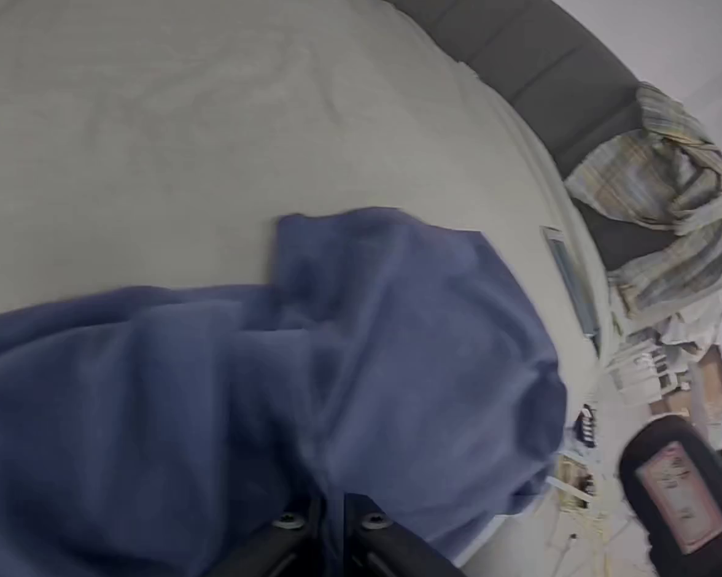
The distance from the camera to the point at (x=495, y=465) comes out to 6.1 in.
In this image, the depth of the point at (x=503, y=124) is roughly 22.7 in.
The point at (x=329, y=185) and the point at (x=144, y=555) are 8.6 in apart.
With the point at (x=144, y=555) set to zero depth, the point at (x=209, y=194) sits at 3.5 in.
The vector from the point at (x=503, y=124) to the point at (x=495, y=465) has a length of 24.0 in.
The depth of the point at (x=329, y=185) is 8.7 in.
